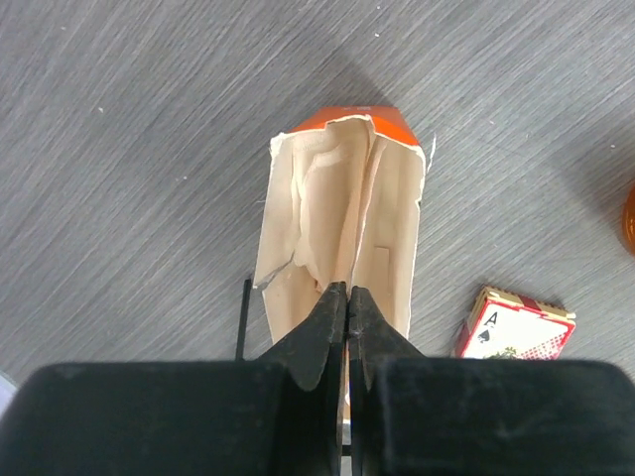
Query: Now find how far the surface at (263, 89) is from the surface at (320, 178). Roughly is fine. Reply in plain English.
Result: Estimated: 15 cm.
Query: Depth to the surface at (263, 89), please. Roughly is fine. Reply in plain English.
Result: Somewhere near 29 cm.
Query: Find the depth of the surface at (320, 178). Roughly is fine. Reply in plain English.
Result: 16 cm from the camera.
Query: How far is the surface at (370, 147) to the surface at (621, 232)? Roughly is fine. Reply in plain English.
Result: About 23 cm.
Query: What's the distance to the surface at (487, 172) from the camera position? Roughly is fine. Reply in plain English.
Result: Approximately 28 cm.
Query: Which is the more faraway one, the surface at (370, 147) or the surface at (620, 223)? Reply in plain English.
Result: The surface at (620, 223) lies farther out.
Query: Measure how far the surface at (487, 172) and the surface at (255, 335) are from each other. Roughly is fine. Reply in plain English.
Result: ~22 cm
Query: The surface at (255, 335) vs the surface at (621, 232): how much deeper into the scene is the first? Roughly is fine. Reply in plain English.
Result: 8 cm more distance.
